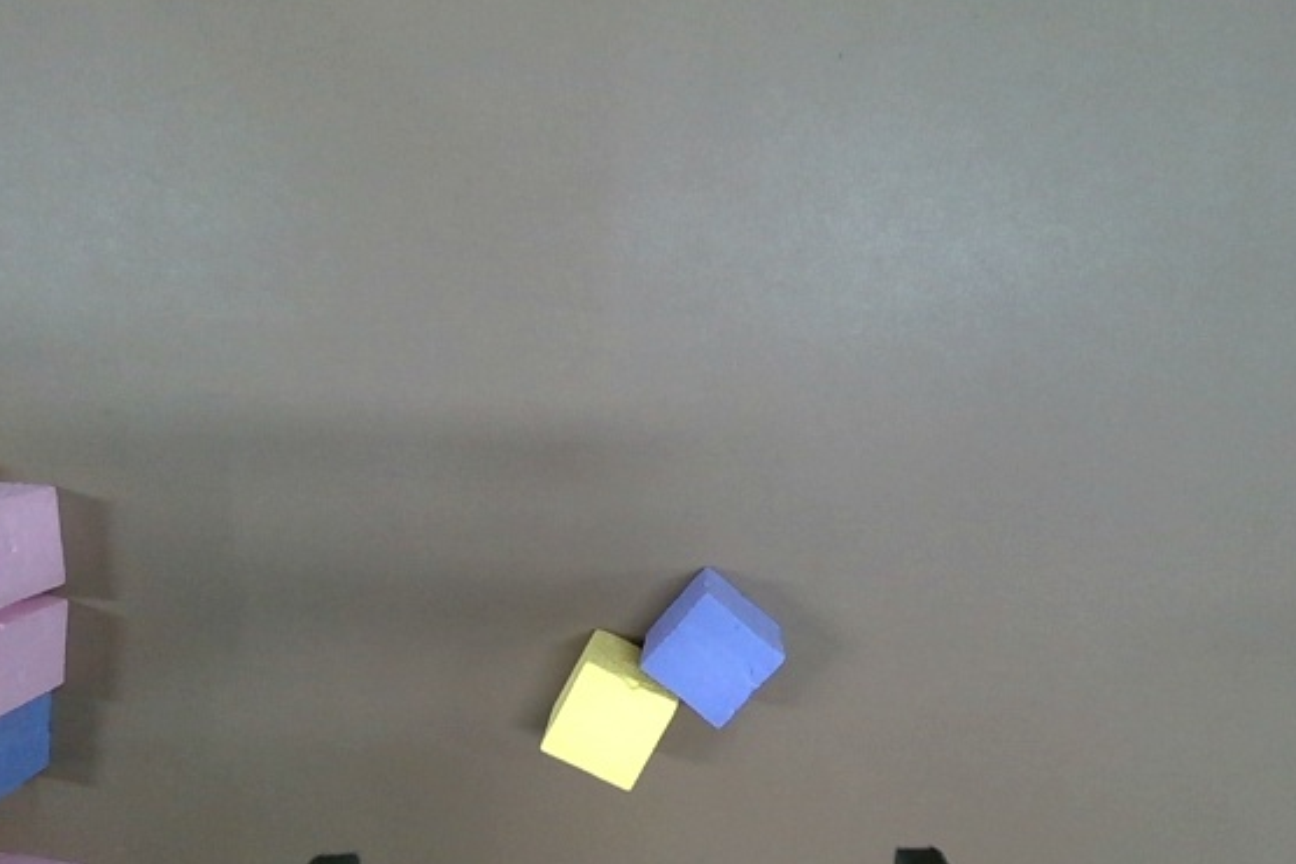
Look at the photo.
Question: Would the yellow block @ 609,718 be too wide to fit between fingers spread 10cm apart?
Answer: no

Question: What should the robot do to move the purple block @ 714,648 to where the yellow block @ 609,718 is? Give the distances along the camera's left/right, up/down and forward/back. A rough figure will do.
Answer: 6cm to the left, 4cm down, 1cm forward

